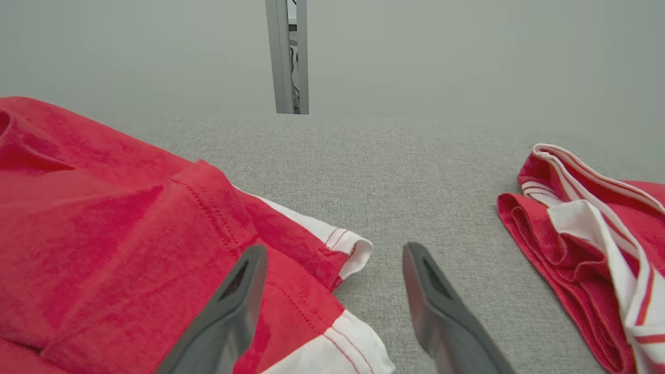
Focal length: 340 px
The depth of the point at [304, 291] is 145 millimeters.
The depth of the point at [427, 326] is 79 millimeters.
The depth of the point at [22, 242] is 124 millimeters.
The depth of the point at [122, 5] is 601 millimeters.
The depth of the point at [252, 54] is 643 millimeters.
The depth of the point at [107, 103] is 691 millimeters.
